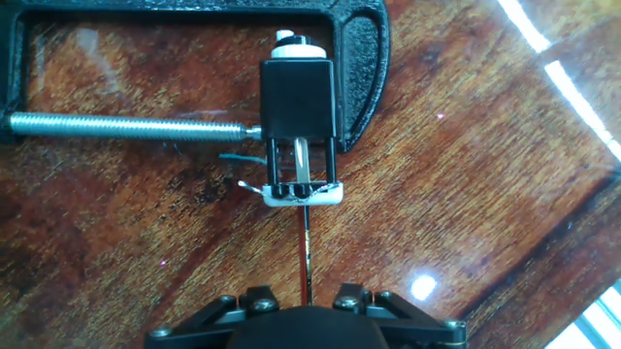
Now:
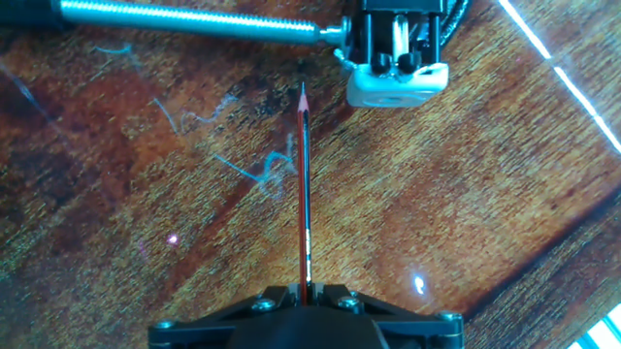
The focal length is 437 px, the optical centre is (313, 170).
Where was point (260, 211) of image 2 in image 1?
[203, 292]
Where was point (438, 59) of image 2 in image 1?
[334, 178]
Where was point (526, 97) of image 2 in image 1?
[439, 176]
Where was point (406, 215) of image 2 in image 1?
[335, 288]
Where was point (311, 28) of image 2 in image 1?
[238, 129]
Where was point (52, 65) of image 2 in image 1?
[10, 168]
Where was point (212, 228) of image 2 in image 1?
[159, 308]
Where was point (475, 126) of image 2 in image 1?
[394, 204]
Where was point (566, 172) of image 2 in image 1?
[479, 242]
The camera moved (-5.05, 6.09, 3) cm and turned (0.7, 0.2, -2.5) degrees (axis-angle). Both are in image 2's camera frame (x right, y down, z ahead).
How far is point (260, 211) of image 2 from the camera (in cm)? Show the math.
Match in image 1: (203, 292)
Lens distortion: small
Corrected for the turn = (203, 292) rotated by (-0.7, -0.2, 2.5) degrees = (196, 293)
Disparity in y = 293 - 211 = 82 px
Pixels from centre = 293 - 170 = 123 px
Depth = (focal length * move down - pixels from centre * move ahead) / disparity = (437 * 6.09 - 123 * 3) / 82 = (2661.33 - 369) / 82 = 2292.33 / 82 = 28.0 cm
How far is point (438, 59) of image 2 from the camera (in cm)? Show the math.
Match in image 1: (334, 178)
Lens distortion: small
Corrected for the turn = (334, 178) rotated by (-0.7, -0.2, 2.5) degrees = (332, 184)
Disparity in y = 184 - 59 = 125 px
Pixels from centre = 184 - 170 = 14 px
Depth = (focal length * move down - pixels from centre * move ahead) / disparity = (437 * 6.09 - 14 * 3) / 125 = (2661.33 - 42) / 125 = 2619.33 / 125 = 21.0 cm
